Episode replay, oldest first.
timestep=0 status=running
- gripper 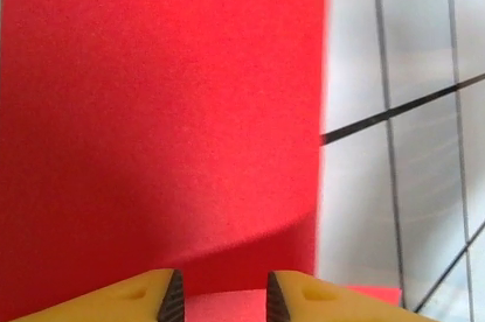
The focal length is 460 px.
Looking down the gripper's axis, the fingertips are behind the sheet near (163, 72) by 3.5 centimeters.
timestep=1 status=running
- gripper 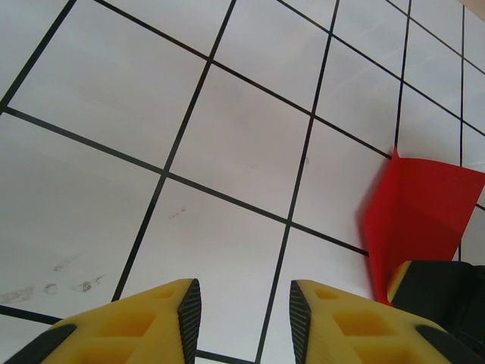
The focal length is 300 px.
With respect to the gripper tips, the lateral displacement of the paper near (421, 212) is 17.3 centimeters right.
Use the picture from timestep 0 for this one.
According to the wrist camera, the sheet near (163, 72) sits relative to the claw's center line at 3.4 centimeters up.
